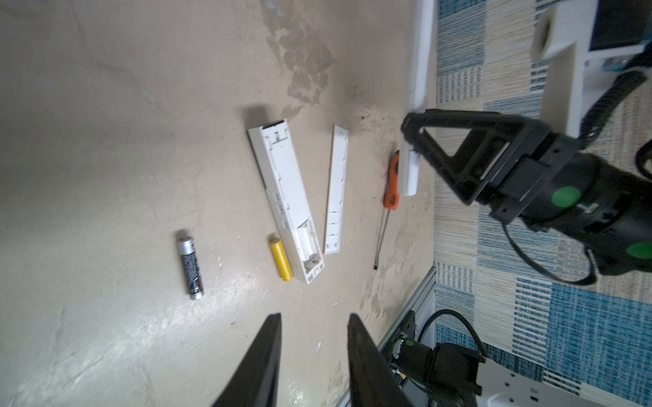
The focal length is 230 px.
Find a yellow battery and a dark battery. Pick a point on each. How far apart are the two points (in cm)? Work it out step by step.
Yellow battery: pixel (275, 243), depth: about 21.5 cm
Dark battery: pixel (186, 243), depth: about 15.7 cm
Difference in the image plane: about 5.2 cm
Depth difference = 21.5 - 15.7 = 5.8 cm
Distance = sqrt(difference in the image plane^2 + depth difference^2) = sqrt(5.2^2 + 5.8^2) = 7.8 cm
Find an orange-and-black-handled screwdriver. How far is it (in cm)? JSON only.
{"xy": [390, 204], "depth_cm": 39.2}
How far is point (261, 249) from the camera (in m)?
0.213
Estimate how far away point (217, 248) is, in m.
0.182
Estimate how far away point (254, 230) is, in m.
0.207
